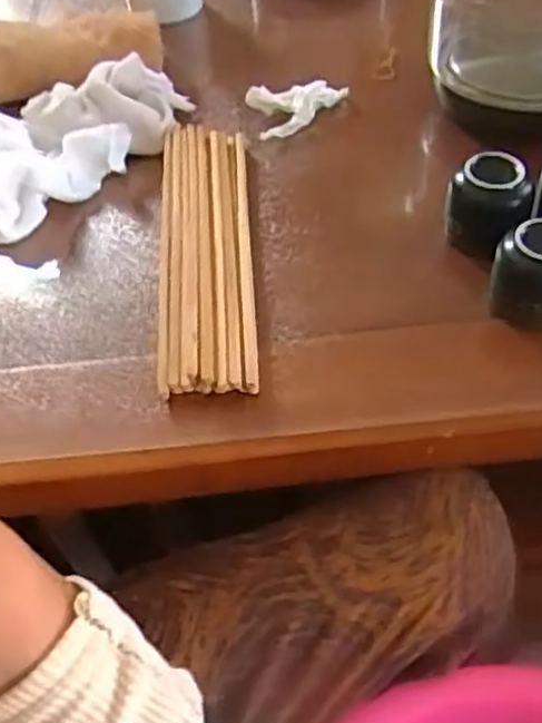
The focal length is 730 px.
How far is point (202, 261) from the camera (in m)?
0.464
